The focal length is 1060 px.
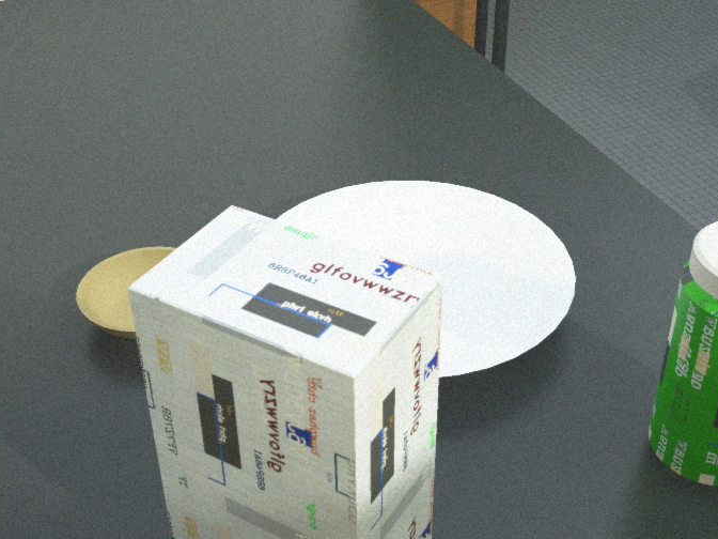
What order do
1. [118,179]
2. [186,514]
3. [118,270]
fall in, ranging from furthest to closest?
[118,179], [118,270], [186,514]

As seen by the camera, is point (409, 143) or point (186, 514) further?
point (409, 143)

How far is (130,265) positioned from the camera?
65.2cm

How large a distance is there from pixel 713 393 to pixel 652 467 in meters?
0.067

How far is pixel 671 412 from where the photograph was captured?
50.8cm

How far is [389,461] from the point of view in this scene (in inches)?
15.62

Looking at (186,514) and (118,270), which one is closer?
(186,514)

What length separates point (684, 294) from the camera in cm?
47.7

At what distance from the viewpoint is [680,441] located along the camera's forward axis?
510 mm

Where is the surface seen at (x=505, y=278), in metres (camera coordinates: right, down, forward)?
(0.090, 0.006, 0.649)

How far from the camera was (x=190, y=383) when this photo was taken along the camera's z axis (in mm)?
395

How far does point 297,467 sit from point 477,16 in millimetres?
2227

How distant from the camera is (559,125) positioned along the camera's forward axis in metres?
0.816

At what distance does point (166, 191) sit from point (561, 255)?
0.282 meters

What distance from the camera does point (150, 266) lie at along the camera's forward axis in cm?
65.5

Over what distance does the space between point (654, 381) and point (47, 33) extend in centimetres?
64.7

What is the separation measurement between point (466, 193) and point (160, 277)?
345 mm

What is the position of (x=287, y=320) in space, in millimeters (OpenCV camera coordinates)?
(-25, 18, 367)

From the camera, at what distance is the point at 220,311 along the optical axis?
0.371 m

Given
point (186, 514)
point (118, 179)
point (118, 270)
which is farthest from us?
point (118, 179)

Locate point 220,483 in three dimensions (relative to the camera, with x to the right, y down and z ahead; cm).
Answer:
(-5.5, 8.5, 42.2)

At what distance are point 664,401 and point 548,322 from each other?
94mm
